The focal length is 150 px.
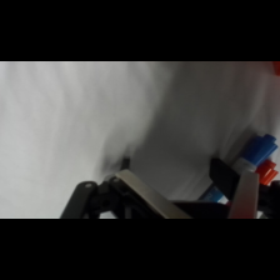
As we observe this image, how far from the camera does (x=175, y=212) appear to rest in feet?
0.242

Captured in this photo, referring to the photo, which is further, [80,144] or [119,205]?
[80,144]

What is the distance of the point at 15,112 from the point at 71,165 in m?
0.074

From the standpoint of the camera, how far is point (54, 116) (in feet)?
0.477

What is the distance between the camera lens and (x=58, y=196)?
0.544 feet

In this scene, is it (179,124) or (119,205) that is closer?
(119,205)

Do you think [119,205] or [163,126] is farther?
[163,126]

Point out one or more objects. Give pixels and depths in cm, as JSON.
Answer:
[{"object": "blue cap", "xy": [259, 148], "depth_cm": 14.2}]

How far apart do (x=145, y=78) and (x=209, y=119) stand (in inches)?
2.77

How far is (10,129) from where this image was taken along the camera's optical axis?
0.150m

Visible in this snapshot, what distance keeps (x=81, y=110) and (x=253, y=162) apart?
16.8 cm

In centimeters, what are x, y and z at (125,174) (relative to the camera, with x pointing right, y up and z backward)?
(-1.1, -2.3, -10.7)

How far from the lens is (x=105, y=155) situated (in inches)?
6.03

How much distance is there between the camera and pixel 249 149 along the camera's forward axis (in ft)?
0.480

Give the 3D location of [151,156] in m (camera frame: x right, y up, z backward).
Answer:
(0.011, -0.015, -0.152)

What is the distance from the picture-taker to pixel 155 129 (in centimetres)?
14.6

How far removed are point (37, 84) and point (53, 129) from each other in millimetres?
43

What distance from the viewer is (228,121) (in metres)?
0.142
